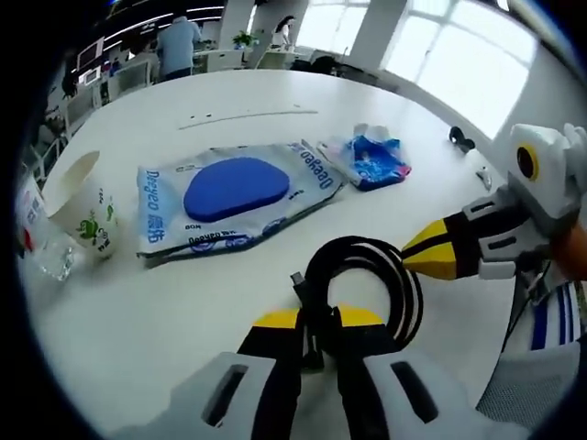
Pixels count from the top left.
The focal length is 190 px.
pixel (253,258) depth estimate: 15.3 cm
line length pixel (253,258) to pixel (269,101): 38.4 cm
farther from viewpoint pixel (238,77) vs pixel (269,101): pixel (238,77)
